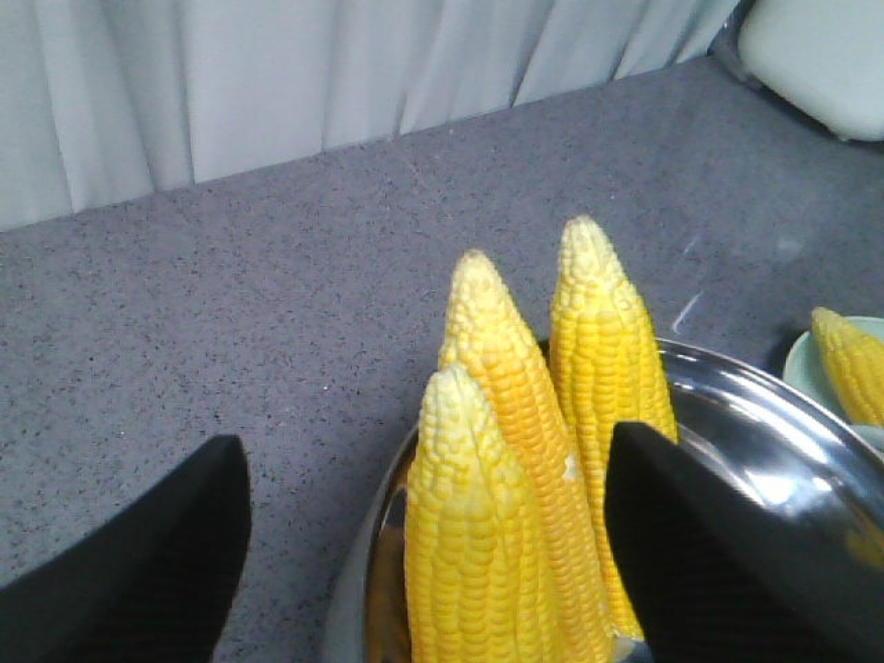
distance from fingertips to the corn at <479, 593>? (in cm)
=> Around 9.7 cm.
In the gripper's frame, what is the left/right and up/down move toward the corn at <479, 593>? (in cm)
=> 1.7 cm to the right, then 7.9 cm down.
